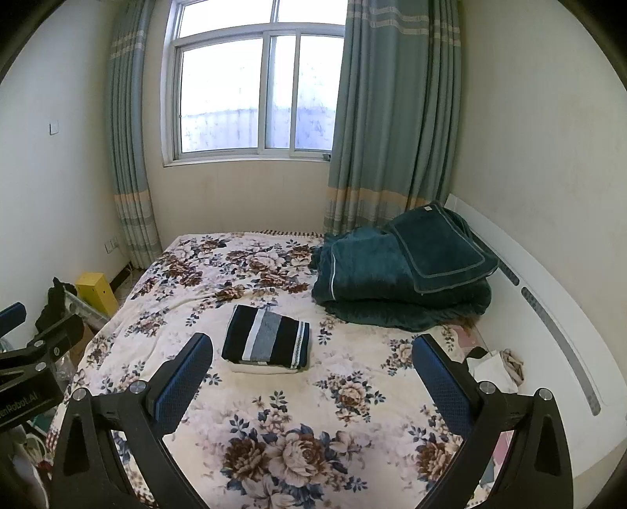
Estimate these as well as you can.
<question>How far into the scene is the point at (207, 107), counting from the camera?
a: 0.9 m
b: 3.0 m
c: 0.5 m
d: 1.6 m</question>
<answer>d</answer>
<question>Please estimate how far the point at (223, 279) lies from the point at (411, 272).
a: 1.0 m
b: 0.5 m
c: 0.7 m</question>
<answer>a</answer>
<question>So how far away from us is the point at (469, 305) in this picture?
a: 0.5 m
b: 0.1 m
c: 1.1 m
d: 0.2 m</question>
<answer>c</answer>
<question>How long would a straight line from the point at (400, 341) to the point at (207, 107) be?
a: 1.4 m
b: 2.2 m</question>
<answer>b</answer>
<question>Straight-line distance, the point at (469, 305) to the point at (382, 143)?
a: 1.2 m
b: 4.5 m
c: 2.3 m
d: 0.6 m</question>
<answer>a</answer>
